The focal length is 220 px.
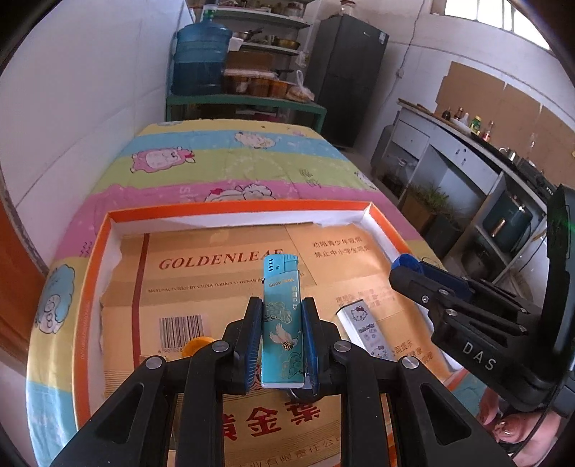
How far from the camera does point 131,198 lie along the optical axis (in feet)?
0.760

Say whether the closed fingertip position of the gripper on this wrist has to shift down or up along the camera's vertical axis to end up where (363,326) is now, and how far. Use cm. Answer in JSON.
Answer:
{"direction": "down", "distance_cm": 2.8}

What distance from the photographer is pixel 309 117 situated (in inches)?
74.93

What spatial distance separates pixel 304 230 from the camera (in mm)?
248

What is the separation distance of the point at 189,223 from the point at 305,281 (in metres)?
0.124

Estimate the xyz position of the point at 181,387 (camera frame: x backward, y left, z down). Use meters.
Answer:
(-0.065, 0.039, 0.053)

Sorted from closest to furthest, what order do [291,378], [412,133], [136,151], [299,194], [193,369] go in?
[193,369] < [291,378] < [299,194] < [136,151] < [412,133]

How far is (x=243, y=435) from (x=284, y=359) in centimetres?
6.6

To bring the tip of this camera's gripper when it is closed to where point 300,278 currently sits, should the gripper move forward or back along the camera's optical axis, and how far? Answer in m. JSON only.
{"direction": "forward", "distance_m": 0.064}

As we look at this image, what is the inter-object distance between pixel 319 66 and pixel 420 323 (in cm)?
227.0

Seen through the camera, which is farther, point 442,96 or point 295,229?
point 442,96

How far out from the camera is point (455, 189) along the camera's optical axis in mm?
1164

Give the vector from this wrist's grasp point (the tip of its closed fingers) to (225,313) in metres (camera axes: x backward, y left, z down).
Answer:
(-0.023, 0.042, 0.015)

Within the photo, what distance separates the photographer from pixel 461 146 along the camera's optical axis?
0.814 metres

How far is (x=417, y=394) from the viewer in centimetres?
5.0

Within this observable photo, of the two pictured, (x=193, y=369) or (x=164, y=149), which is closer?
(x=193, y=369)

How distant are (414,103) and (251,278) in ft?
7.461

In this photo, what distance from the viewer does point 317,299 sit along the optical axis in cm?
18.1

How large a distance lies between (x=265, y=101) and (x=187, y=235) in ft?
3.275

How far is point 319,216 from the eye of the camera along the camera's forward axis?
0.253m

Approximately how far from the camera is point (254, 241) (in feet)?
0.714

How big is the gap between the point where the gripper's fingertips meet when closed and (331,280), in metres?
0.082

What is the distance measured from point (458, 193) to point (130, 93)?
5.759 feet

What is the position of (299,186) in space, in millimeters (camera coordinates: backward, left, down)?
(-324, -24, -90)

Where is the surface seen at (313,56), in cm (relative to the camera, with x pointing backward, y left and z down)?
(-159.4, -30.4, -188.3)

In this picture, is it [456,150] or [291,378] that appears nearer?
[291,378]

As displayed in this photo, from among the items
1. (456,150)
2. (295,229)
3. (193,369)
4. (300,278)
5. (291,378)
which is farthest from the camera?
(456,150)
